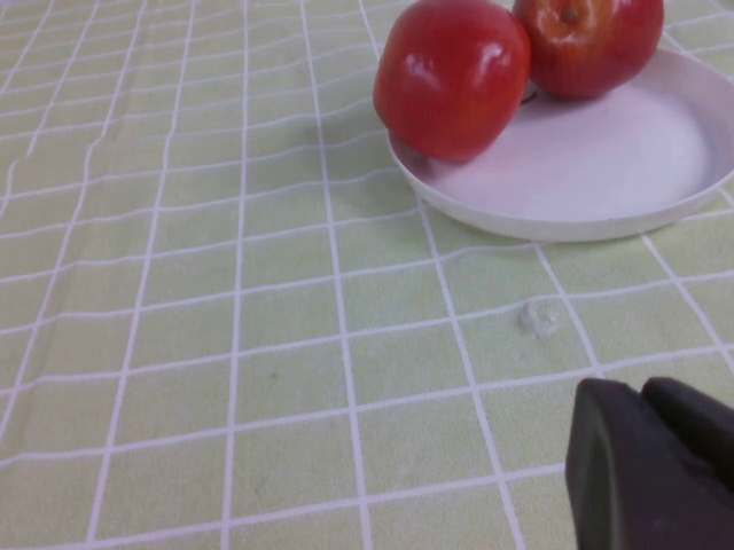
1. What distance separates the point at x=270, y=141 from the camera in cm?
approximately 44.0 cm
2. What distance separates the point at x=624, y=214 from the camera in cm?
approximately 33.9 cm
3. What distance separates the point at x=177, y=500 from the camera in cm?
approximately 25.6 cm
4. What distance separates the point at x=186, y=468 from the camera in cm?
approximately 26.5 cm
